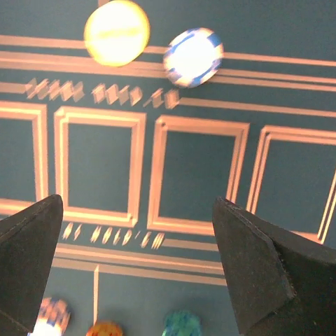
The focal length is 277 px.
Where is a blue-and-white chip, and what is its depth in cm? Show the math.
Pixel: (192, 57)
Endpoints: (179, 34), (206, 81)
Size in the image = sqrt((206 - 179)**2 + (81 - 34)**2) = 54 px
True size ~ 4.1 cm
Depth = focal length * true size / size in the image = 277 * 4.1 / 54 = 21.0 cm
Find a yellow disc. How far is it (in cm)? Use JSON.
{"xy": [117, 32], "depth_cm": 22.4}
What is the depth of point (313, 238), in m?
0.26
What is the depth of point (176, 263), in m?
0.28
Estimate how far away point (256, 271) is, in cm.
9.4
